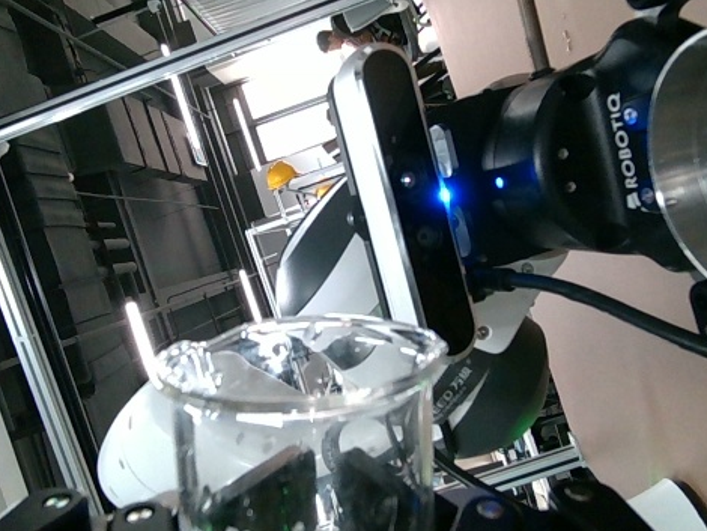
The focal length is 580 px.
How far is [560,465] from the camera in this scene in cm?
136.0

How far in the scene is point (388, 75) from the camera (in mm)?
220

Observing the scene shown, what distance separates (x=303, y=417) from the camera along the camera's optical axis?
9.5 centimetres

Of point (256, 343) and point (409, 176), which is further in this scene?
point (409, 176)

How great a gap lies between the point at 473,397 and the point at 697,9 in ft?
0.96

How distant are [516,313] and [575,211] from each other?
0.08 meters

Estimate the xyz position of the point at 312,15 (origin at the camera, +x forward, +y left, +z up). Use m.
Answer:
(1.286, 0.093, 0.562)

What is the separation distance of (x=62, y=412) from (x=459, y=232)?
141.7 cm

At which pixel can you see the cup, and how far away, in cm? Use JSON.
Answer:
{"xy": [294, 435], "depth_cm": 9.8}

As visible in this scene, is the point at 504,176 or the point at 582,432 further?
the point at 582,432

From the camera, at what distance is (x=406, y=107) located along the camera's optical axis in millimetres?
222

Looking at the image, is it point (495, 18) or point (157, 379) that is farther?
point (495, 18)

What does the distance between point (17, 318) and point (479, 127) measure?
138.7 cm

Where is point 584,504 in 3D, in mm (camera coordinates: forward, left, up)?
(100, -40, -41)

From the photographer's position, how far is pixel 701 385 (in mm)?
563

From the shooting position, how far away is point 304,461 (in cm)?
9.9

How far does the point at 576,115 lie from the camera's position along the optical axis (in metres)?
0.22

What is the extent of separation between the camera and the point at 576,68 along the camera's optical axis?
22.0cm
